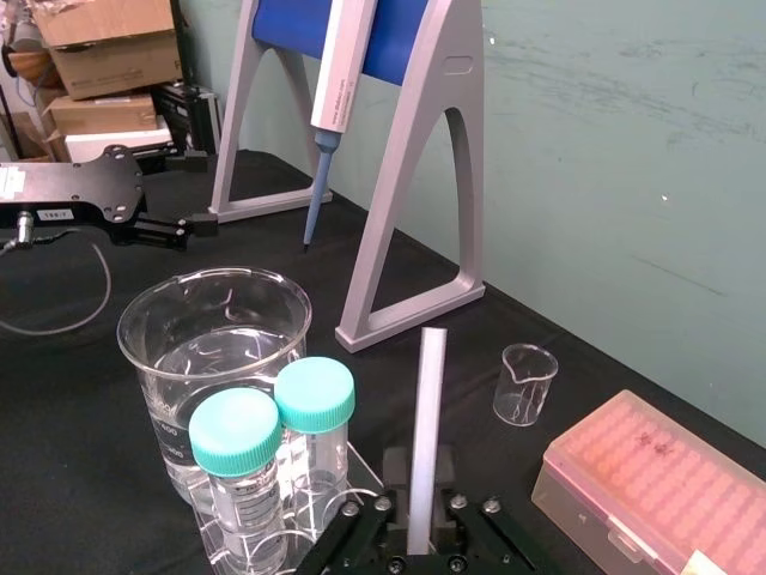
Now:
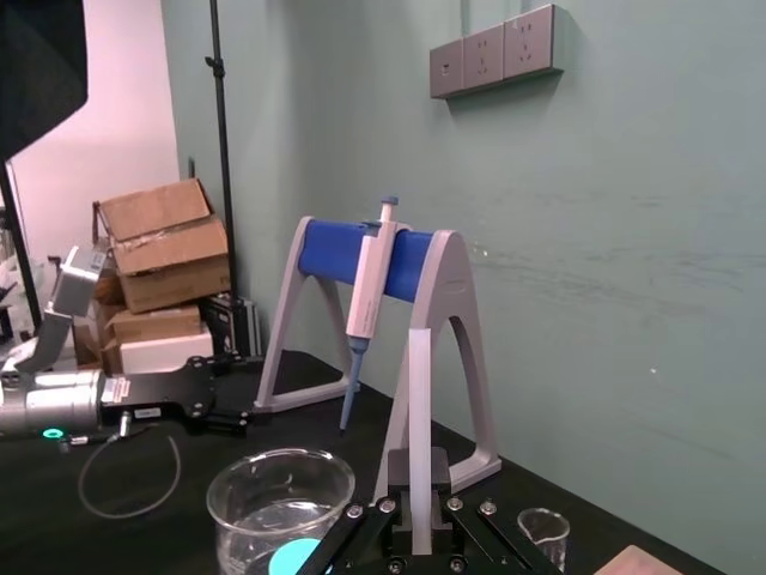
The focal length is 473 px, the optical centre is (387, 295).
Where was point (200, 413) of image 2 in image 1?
[122, 218]
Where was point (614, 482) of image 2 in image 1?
[591, 310]
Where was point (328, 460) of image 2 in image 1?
[279, 283]
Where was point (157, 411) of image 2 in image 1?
[68, 213]
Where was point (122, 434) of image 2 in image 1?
[21, 239]
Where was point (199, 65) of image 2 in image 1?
out of view
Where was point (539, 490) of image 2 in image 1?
[523, 320]
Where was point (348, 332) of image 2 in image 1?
[314, 123]
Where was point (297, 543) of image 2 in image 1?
[229, 394]
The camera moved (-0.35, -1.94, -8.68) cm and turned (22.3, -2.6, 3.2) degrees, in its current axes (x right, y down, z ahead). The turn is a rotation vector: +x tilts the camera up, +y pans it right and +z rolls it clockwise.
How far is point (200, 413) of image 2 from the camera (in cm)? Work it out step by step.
Same point in image 1: (122, 218)
Lens distortion: small
With the camera's turn undone = (122, 218) rotated by (-22.3, 2.6, -3.2) degrees = (146, 419)
Disparity in x = 146 - 200 = -54 px
Pixels from centre = 146 - 387 = -241 px
Depth = (focal length * move right - pixels from centre * move ahead) / disparity = (473 * (-0.35) - (-241) * (-8.68)) / (-54) = (-165.55 - 2091.88) / (-54) = -2257.43 / (-54) = 41.8 cm
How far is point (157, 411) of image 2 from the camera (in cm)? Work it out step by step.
Same point in image 1: (68, 213)
Lens distortion: small
With the camera's turn undone = (68, 213) rotated by (-22.3, 2.6, -3.2) degrees = (95, 417)
Disparity in x = 95 - 157 = -62 px
Pixels from centre = 95 - 387 = -292 px
Depth = (focal length * move right - pixels from centre * move ahead) / disparity = (473 * (-0.35) - (-292) * (-8.68)) / (-62) = (-165.55 - 2534.56) / (-62) = -2700.11 / (-62) = 43.6 cm
